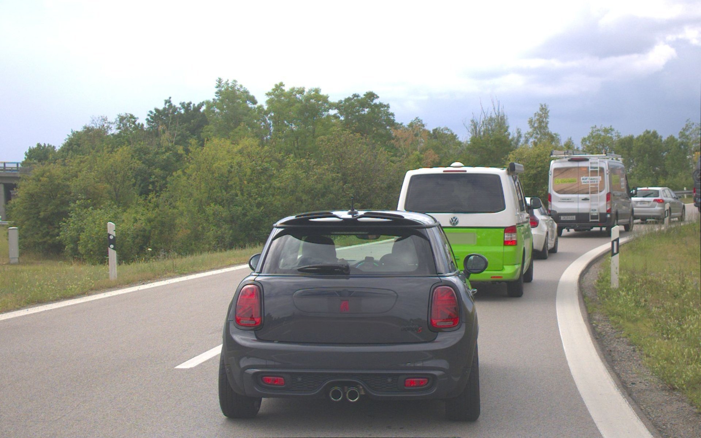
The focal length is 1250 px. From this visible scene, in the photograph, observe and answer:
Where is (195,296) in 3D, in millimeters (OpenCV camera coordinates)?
(-2333, 1242, 19135)

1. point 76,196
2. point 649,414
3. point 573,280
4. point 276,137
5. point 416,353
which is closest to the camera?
point 416,353

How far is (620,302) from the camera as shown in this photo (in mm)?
17986

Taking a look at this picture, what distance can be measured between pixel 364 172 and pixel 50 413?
43.4 m

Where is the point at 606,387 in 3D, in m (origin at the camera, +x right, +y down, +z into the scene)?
(2.08, 1.38, 10.07)

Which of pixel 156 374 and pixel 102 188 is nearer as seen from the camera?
pixel 156 374

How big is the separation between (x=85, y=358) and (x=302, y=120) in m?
50.5

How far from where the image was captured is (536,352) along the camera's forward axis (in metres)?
12.2

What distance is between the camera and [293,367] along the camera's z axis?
308 inches

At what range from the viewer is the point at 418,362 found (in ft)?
25.5

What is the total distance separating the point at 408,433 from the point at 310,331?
96cm

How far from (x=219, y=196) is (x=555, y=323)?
34919 millimetres

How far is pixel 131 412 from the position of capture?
877cm

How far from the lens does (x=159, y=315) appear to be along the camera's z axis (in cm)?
1613

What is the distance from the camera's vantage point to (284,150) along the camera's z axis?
177 feet

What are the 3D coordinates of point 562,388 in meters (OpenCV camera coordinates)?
(1.73, 1.39, 10.10)

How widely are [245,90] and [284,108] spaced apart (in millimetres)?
2187

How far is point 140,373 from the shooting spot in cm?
1074

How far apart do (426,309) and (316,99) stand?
182 ft

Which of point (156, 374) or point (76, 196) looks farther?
point (76, 196)

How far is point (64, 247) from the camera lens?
49.5 m

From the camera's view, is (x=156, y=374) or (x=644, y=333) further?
(x=644, y=333)

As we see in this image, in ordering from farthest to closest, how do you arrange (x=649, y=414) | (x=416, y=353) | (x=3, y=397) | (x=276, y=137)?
(x=276, y=137) > (x=3, y=397) > (x=649, y=414) > (x=416, y=353)
